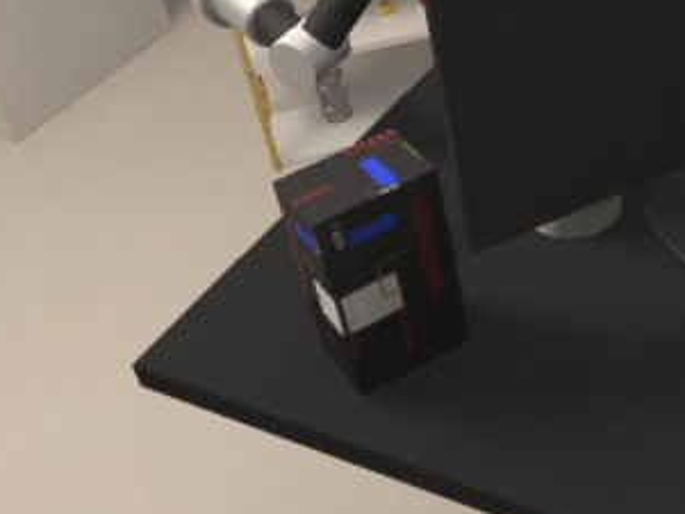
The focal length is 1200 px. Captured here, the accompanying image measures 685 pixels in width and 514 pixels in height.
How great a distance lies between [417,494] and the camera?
6.281 feet

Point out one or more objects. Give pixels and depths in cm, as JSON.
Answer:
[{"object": "box", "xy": [376, 258], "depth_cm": 88.1}]

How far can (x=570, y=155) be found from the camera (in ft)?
2.846

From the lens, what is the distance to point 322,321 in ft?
3.133

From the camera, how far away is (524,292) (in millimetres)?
1001

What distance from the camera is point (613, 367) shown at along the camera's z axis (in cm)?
91.4
